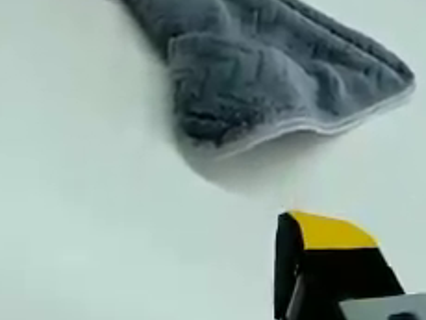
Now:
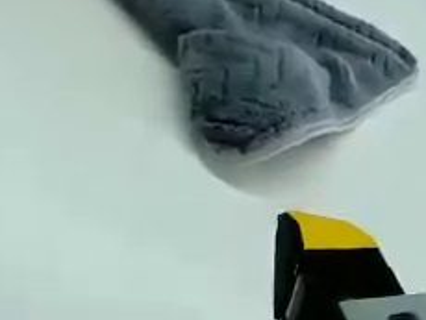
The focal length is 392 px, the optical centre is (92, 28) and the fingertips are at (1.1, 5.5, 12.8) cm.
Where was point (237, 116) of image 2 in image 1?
[212, 111]
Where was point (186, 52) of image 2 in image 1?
[174, 54]
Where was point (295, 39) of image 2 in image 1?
[289, 46]
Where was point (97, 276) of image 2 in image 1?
[86, 271]
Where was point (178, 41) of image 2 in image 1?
[168, 44]
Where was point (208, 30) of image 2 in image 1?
[196, 33]
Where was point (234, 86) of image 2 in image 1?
[212, 83]
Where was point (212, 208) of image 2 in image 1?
[205, 209]
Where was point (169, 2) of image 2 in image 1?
[165, 7]
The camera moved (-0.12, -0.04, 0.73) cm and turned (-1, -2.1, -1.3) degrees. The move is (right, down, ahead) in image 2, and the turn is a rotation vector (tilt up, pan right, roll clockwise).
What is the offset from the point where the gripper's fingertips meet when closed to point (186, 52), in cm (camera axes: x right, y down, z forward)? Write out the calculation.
In image 1: (174, 54)
Lens distortion: small
Corrected for the turn = (174, 54) rotated by (1, 2.1, 1.3) degrees = (188, 49)
Shift in y = 49 − 52 = -3 px, too small to triangulate
Estimated depth ≈ 26.1 cm
Right of the camera ≈ 6.4 cm
Down from the camera ≈ 1.7 cm
From the fingertips = (right, down, depth) − fingertips = (6.4, 1.7, 26.1) − (1.1, 5.5, 12.8) = (5.3, -3.8, 13.3) cm
Between the fingers? no
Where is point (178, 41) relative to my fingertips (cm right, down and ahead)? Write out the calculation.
In image 1: (168, 44)
Lens distortion: small
Corrected for the turn = (168, 44) rotated by (1, 2.1, 1.3) degrees = (183, 39)
Shift in x = 183 − 178 = 5 px, too small to triangulate
Estimated depth ≈ 27.6 cm
Right of the camera ≈ 6.2 cm
Down from the camera ≈ 1.0 cm
From the fingertips = (right, down, depth) − fingertips = (6.2, 1.0, 27.6) − (1.1, 5.5, 12.8) = (5.1, -4.5, 14.8) cm
Between the fingers? no
